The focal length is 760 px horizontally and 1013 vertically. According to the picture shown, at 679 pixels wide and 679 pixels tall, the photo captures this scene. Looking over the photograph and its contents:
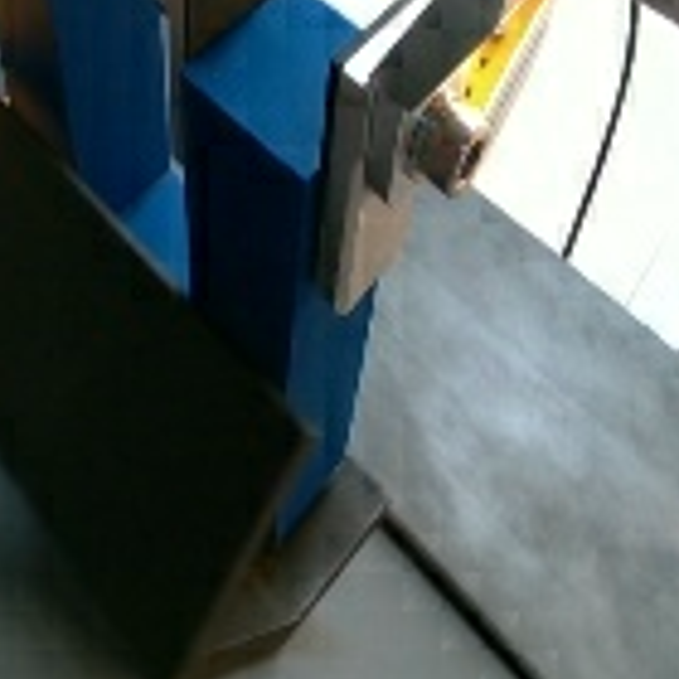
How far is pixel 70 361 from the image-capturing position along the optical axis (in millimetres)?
159

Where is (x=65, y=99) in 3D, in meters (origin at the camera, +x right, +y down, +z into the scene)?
(-0.062, -0.041, 0.165)

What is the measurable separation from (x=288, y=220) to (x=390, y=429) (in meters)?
0.276

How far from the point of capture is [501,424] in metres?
0.411

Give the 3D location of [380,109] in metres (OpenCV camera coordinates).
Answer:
(0.006, -0.025, 0.110)

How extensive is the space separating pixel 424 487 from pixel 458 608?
4.7 cm

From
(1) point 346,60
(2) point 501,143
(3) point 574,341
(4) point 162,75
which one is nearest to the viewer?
(1) point 346,60

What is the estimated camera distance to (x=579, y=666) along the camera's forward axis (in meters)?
0.348

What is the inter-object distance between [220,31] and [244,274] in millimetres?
34

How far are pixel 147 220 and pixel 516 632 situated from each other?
0.768 ft

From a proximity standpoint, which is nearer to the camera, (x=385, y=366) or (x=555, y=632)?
(x=555, y=632)

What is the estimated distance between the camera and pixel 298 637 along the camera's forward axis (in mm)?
210

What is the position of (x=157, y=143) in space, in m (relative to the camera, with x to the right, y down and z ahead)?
(-0.048, -0.039, 0.197)

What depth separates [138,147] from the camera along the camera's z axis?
7.52 inches

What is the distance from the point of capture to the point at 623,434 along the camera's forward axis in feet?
1.385

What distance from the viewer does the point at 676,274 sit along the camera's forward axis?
21.61 inches

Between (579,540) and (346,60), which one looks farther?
(579,540)

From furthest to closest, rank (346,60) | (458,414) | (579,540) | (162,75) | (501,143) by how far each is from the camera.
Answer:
(501,143)
(458,414)
(579,540)
(162,75)
(346,60)

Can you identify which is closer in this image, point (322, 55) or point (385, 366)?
point (322, 55)

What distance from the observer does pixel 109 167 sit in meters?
0.185

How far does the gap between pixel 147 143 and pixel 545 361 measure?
0.299 meters

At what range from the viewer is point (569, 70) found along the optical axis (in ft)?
1.952

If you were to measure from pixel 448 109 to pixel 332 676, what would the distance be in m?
0.134
